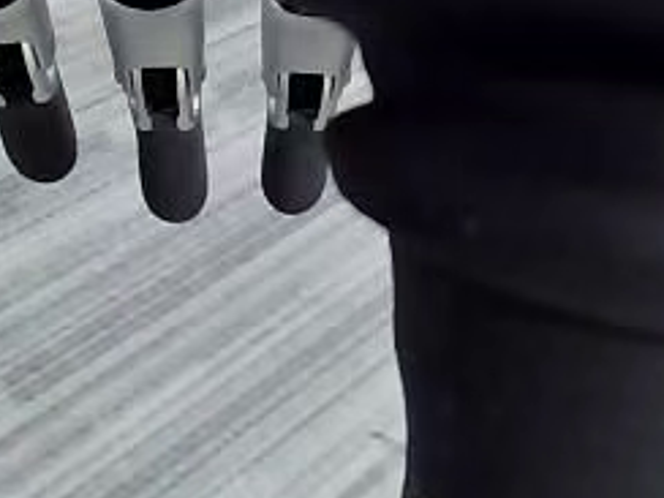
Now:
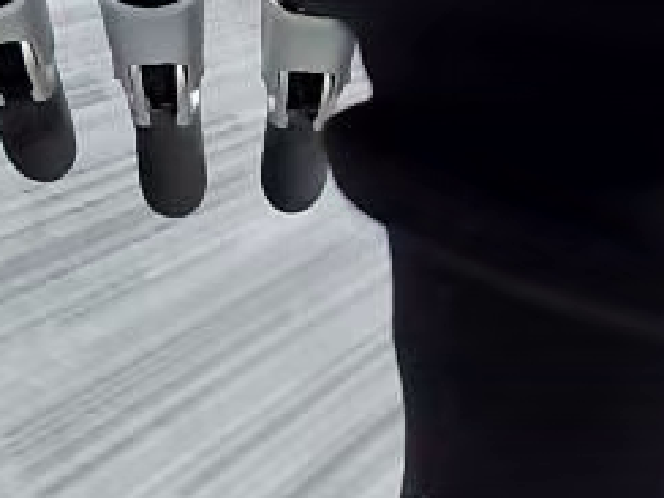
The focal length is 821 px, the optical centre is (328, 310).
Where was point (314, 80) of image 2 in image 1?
on the gripper
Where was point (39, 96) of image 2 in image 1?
on the gripper
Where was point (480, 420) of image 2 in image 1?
on the gripper
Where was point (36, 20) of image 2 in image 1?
on the gripper
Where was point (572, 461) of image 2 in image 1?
on the gripper
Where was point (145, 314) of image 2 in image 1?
hidden
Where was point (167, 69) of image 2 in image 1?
on the gripper
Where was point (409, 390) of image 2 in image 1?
on the gripper
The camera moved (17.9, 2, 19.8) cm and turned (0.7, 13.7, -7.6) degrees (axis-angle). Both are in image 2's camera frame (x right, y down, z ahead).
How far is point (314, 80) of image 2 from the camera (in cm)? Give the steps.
Same point in image 1: it moves with the camera, so can't triangulate
Depth by eye ≈ 15.6 cm
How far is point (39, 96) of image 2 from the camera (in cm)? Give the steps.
Same point in image 1: it moves with the camera, so can't triangulate
Depth by eye ≈ 15.4 cm
